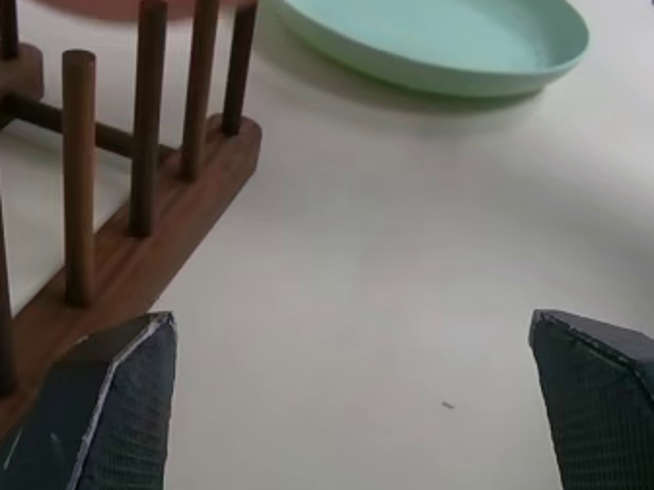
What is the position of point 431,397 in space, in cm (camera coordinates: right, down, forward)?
(3.2, 4.7, 23.9)

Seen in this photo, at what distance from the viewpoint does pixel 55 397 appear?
0.073 metres

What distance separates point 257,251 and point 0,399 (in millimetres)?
113

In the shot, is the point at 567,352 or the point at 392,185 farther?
the point at 392,185

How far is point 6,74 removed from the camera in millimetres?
305

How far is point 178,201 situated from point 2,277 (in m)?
0.100

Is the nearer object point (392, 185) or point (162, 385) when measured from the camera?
point (162, 385)

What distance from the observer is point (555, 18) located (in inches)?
19.17

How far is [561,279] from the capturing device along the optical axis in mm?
303

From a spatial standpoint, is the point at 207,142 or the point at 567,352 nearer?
the point at 567,352

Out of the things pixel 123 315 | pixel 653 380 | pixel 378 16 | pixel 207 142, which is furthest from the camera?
pixel 378 16

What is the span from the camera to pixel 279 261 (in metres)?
0.276

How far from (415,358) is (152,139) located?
0.108 metres

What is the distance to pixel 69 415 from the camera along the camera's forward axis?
70mm

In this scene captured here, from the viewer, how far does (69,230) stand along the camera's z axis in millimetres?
198

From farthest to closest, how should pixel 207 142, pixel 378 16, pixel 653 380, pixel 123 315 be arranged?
pixel 378 16 > pixel 207 142 > pixel 123 315 > pixel 653 380

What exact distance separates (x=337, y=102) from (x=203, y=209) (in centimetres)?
13.2

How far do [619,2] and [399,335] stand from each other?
42.8cm

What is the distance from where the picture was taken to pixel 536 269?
304mm

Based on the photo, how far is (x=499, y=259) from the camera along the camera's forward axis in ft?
0.998

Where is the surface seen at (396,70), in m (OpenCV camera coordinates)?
(0.033, -0.085, 0.381)

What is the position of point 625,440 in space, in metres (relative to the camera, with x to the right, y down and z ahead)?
(0.030, 0.020, 0.078)

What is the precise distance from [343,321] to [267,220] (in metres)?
0.057
